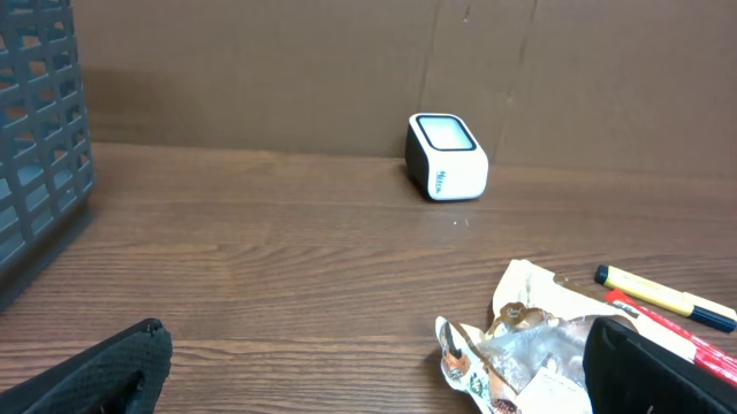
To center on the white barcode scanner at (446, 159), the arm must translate right.
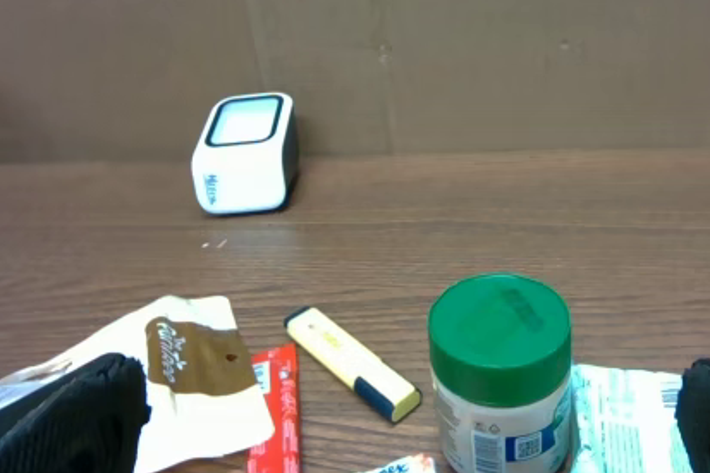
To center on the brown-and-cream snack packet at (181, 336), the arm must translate left.
